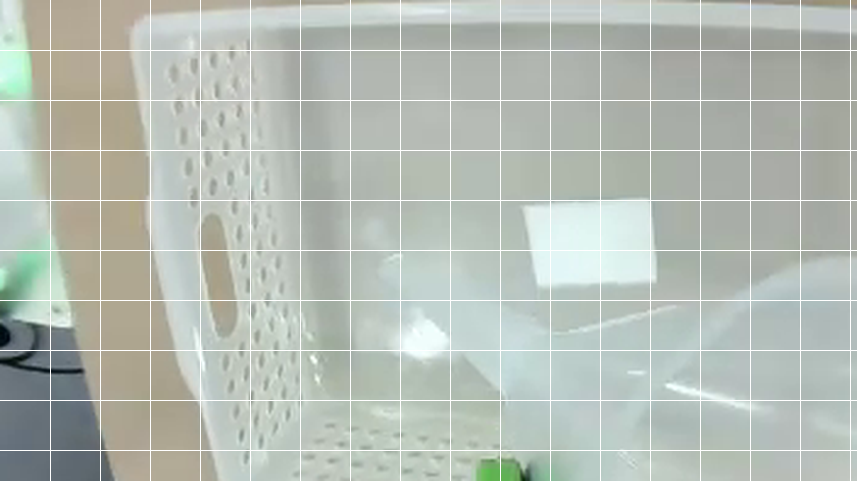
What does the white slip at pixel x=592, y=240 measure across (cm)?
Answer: The white slip at pixel x=592, y=240: about 3.5 cm.
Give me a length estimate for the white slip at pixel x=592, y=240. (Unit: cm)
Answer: I make the white slip at pixel x=592, y=240 about 5.0 cm.
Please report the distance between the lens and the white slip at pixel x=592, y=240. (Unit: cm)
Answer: Looks like 35.4 cm.
